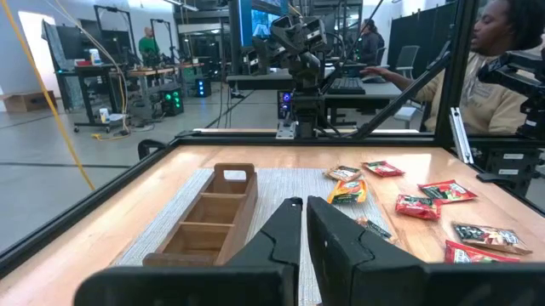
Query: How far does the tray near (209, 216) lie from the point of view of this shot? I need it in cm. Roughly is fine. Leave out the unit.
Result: 40
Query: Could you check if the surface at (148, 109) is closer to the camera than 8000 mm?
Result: Yes.
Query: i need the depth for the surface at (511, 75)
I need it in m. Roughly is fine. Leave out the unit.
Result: 0.64
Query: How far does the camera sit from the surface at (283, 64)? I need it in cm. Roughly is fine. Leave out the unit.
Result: 59
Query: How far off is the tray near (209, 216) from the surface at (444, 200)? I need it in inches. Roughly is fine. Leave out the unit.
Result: 15
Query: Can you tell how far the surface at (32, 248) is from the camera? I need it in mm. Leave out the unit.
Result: 369
